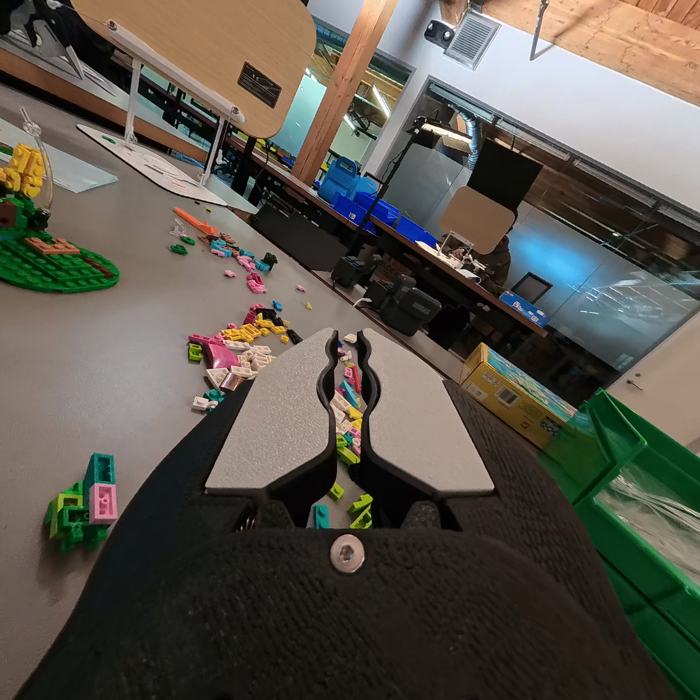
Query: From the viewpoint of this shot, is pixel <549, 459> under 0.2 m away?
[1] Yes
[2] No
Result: 2
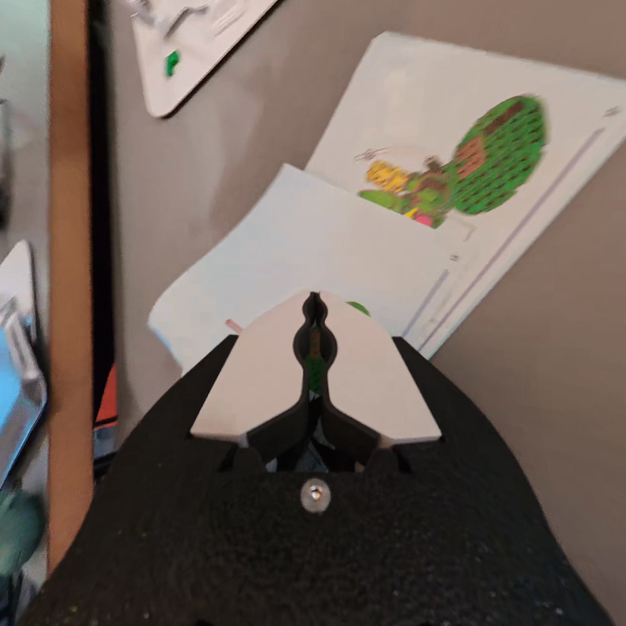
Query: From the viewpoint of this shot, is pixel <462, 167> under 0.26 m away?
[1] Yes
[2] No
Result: 1
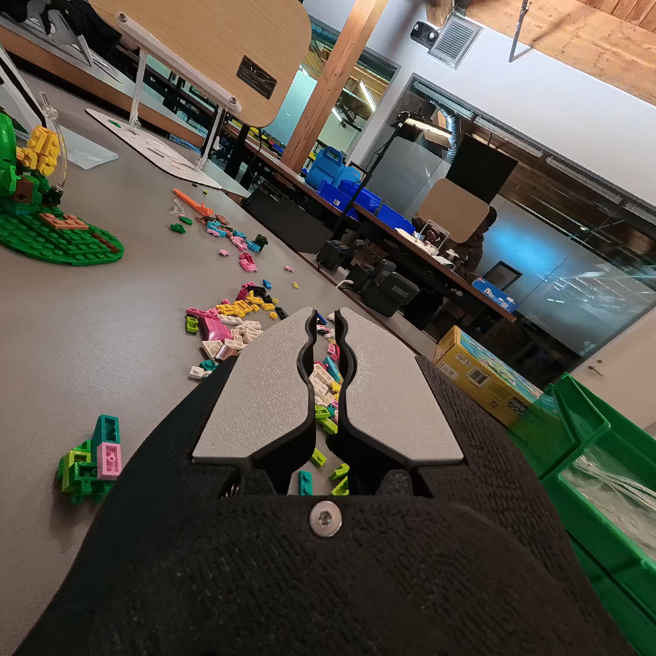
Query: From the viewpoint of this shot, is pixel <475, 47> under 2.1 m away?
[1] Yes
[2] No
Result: 2
